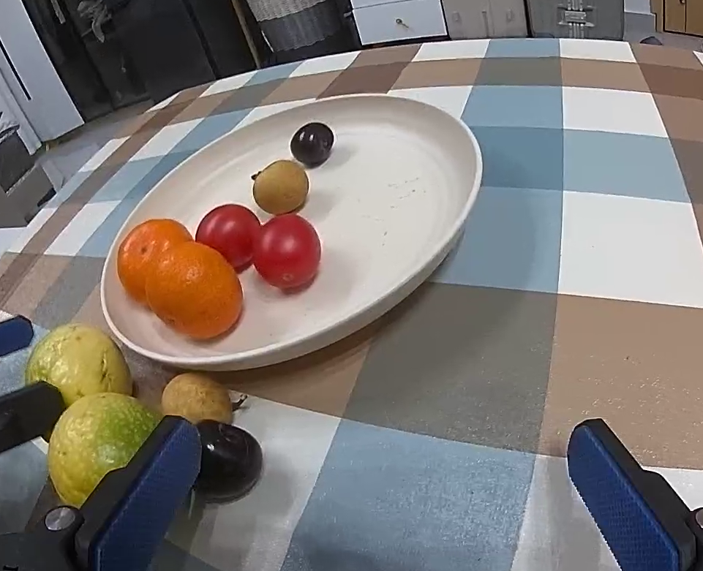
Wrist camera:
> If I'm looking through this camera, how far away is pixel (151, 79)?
2.038 m.
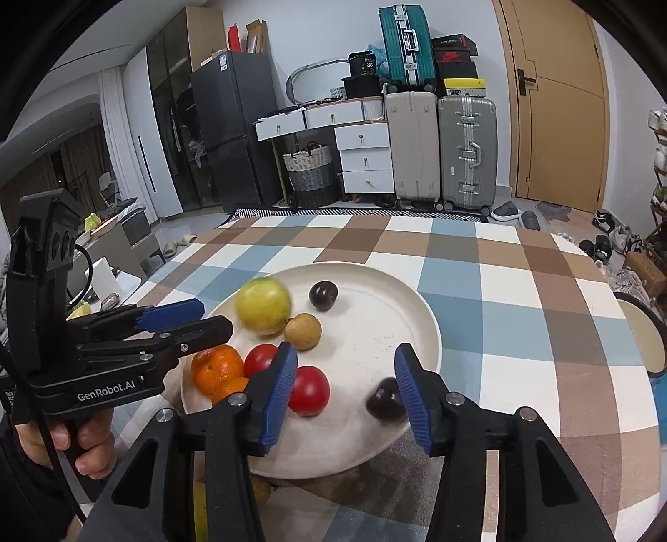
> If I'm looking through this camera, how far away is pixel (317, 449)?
0.137 m.
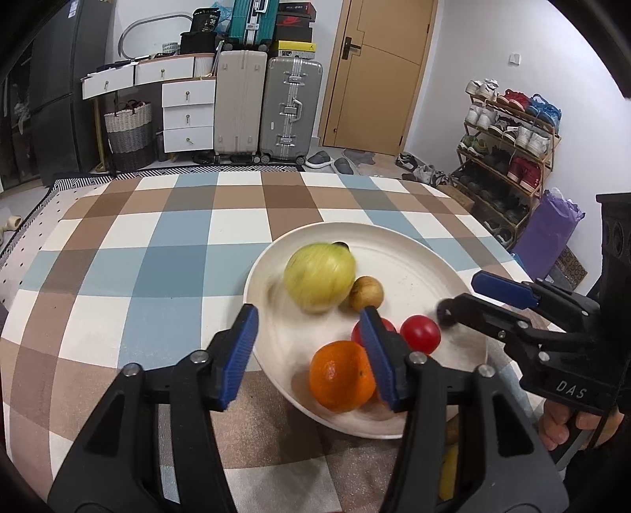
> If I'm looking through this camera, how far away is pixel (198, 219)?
0.288 m.
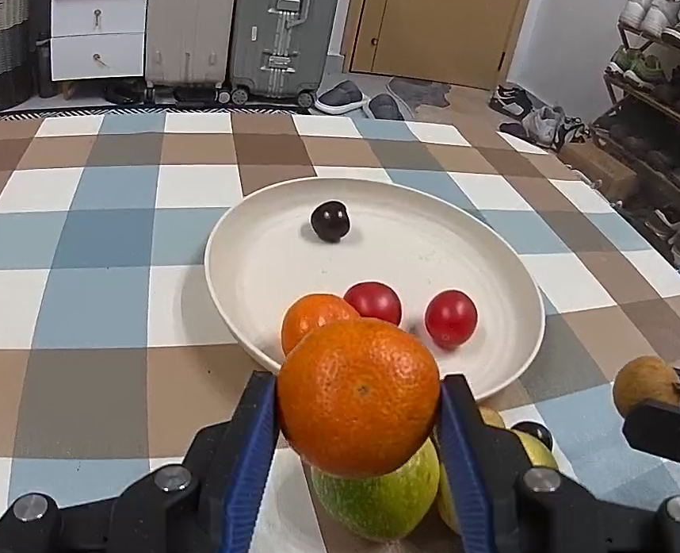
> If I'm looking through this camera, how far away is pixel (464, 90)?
2.594 m.
